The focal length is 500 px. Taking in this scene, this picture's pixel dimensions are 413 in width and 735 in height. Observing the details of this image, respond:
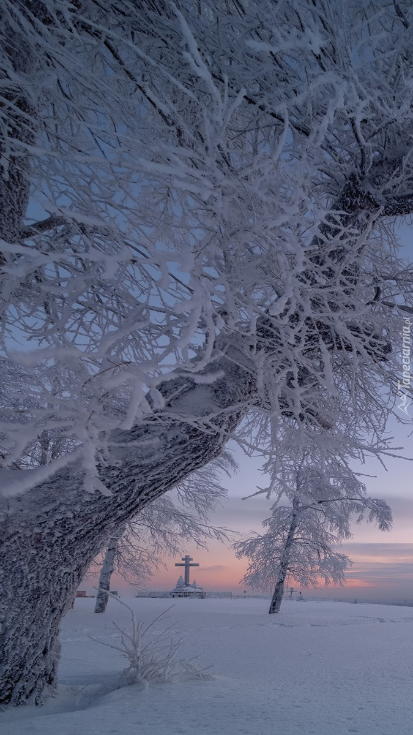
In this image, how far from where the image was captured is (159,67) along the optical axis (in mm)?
2203

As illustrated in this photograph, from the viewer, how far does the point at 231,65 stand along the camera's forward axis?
3.11m

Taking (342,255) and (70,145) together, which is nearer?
(70,145)

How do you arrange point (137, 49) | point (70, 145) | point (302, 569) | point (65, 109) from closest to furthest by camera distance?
point (137, 49), point (70, 145), point (65, 109), point (302, 569)

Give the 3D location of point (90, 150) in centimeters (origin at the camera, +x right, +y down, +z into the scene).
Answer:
(-87, -161, 375)

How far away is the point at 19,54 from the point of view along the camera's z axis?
154 inches

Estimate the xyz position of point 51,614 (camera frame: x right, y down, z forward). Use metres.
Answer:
(-1.09, 1.73, 3.53)

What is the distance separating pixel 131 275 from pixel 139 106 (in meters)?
1.28

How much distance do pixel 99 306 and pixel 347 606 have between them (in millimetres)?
21054

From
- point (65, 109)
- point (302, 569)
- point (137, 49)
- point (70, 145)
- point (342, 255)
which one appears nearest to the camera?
point (137, 49)

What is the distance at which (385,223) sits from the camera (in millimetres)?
5273

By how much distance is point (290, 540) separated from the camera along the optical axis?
1489 cm

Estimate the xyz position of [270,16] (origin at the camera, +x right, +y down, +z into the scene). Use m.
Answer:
(0.35, -1.88, 2.70)

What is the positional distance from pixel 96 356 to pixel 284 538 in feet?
49.2

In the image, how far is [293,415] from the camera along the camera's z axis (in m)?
4.24

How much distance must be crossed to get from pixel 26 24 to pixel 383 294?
3675 mm

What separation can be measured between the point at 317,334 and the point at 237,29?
212 cm

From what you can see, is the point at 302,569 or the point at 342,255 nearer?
the point at 342,255

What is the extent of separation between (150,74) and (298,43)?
1577mm

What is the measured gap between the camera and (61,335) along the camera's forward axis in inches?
124

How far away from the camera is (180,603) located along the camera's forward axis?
1895cm

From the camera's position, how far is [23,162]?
13.4 ft

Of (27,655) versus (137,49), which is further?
(27,655)
